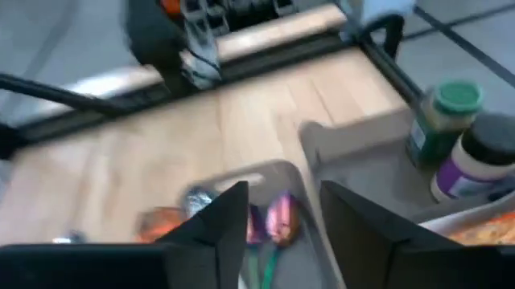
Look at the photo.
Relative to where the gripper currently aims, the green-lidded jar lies 7.1 inches right and 0.2 inches up.
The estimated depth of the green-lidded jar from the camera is 10.1 inches.
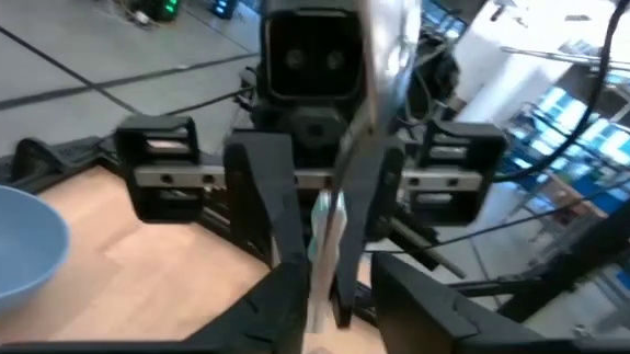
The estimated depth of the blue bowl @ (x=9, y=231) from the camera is 15.0 inches.
